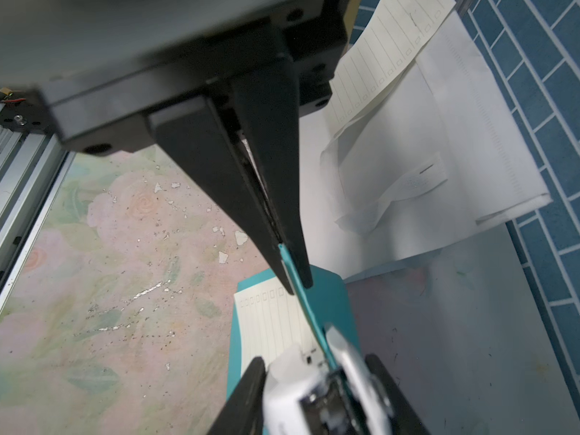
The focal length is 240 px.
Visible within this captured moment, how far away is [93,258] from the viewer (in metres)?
0.327

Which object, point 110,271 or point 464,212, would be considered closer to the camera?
point 464,212

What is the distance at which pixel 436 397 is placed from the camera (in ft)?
0.974

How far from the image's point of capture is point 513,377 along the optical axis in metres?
0.317

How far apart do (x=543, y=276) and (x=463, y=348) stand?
0.615ft

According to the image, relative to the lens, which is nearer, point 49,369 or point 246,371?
point 246,371

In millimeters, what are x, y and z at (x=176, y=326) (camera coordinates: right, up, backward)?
(-136, -123, -302)

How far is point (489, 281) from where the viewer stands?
375 mm

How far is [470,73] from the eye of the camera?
0.169m

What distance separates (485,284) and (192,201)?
0.479 metres

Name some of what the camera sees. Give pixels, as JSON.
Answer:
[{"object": "teal bag", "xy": [333, 298]}, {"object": "receipt", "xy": [277, 327]}]

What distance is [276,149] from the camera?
0.078m

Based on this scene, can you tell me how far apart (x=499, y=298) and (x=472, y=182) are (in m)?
0.327

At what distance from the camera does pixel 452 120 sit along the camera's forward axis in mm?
176

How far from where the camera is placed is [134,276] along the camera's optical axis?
32.2 cm

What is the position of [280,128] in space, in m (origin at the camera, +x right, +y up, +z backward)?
(-0.002, 0.025, -0.076)

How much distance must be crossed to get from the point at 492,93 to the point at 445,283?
0.966 ft

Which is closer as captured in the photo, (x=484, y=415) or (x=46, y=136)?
(x=484, y=415)
